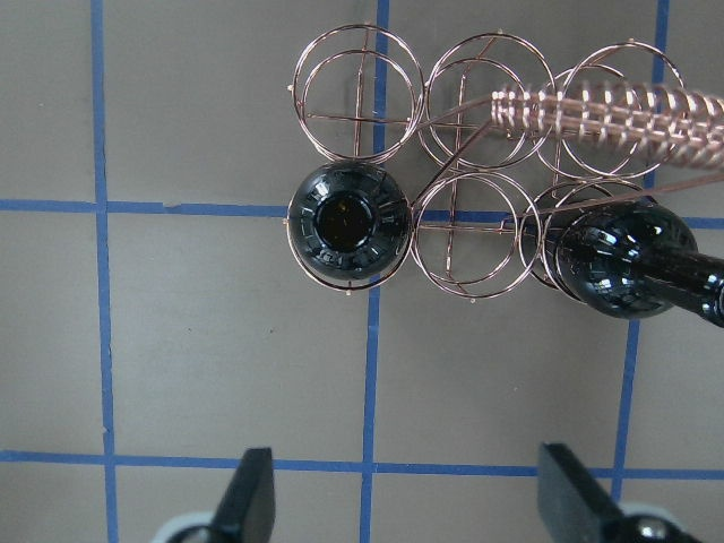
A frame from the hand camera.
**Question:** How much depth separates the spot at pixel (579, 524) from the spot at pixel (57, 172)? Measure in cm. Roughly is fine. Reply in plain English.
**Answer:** The additional distance from the camera to the spot at pixel (57, 172), beyond the spot at pixel (579, 524), is 34 cm.

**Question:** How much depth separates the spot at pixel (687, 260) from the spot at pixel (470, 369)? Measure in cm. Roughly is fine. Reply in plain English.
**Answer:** The additional distance from the camera to the spot at pixel (470, 369), beyond the spot at pixel (687, 260), is 23 cm.

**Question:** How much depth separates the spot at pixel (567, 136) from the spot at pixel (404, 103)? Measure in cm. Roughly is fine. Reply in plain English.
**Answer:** The additional distance from the camera to the spot at pixel (404, 103), beyond the spot at pixel (567, 136), is 31 cm.

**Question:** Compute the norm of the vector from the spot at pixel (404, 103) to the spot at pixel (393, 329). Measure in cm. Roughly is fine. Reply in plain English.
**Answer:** The 3D distance between the spot at pixel (404, 103) and the spot at pixel (393, 329) comes to 20 cm.

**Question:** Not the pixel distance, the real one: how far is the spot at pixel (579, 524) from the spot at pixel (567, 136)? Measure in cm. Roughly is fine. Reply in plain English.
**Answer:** Straight-line distance, the spot at pixel (579, 524) to the spot at pixel (567, 136): 10 cm.

